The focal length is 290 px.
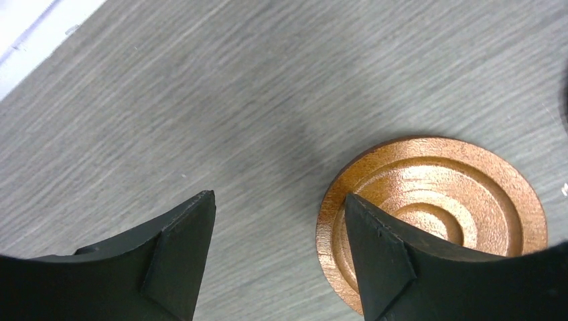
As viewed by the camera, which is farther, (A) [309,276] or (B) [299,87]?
(A) [309,276]

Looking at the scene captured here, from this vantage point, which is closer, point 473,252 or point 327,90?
point 473,252

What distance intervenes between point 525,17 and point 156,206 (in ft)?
0.717

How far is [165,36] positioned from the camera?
15.9 cm

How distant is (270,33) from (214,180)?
0.289ft

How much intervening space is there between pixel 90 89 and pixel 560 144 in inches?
10.05

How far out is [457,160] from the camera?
0.445 ft

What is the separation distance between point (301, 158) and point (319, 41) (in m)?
0.061

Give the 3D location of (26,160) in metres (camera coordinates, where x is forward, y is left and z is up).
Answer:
(0.198, 0.178, 0.001)

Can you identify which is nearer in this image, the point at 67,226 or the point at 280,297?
the point at 280,297

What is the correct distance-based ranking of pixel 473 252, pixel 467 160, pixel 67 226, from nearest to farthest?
pixel 473 252, pixel 467 160, pixel 67 226

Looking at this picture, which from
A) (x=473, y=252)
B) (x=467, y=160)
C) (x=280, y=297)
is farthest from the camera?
(x=280, y=297)

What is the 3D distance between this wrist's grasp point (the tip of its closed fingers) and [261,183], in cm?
2.2

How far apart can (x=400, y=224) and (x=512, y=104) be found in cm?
9.2

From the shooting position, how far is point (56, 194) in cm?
19.9

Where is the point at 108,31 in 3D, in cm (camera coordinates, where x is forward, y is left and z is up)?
(16.5, 10.1, 7.6)

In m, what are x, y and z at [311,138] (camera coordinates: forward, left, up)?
(0.157, -0.015, 0.013)

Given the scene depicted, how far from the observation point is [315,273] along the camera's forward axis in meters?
0.175

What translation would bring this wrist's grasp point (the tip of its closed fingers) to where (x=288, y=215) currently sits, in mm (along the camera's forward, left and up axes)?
(20, -5, -13)

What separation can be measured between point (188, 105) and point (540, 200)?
0.191m

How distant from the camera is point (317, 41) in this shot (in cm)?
14.5

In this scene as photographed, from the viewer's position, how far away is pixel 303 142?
0.158 meters

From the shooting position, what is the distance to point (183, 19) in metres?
0.155

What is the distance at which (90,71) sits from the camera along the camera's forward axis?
0.173 metres

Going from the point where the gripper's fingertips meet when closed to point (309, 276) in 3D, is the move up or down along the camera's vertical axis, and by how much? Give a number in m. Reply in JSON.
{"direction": "down", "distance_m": 0.052}

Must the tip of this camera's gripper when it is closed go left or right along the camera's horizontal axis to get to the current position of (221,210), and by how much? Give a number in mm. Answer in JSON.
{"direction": "left", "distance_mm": 36}

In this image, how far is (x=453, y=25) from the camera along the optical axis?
13.3cm
